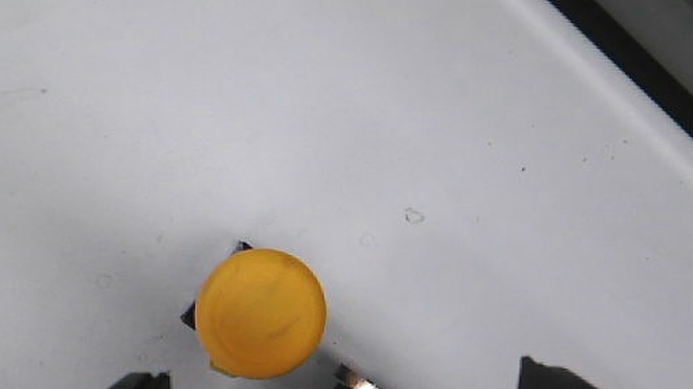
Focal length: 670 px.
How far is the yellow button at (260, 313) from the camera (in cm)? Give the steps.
Real size ≈ 3.8 cm
Edge pixels: (195, 313), (326, 313)
Size in pixels = 326 − 195 = 131 px
Depth = focal length × real size / size in pixels = 670 × 3.8 / 131 = 19.4 cm
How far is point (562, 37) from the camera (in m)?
0.30
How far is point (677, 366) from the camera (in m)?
0.32
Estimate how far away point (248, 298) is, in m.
0.20
